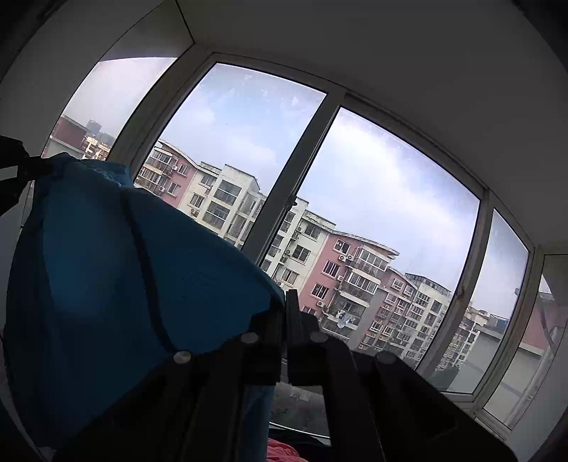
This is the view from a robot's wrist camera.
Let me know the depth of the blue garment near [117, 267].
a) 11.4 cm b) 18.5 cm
a
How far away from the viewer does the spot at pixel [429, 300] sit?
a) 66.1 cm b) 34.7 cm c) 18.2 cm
a
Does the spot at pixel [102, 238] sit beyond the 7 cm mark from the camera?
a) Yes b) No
a
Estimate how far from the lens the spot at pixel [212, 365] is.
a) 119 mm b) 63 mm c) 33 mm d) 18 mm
b
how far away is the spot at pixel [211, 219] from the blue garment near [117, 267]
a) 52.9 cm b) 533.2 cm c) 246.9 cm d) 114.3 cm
a
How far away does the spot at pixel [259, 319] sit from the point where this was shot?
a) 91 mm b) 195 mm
a
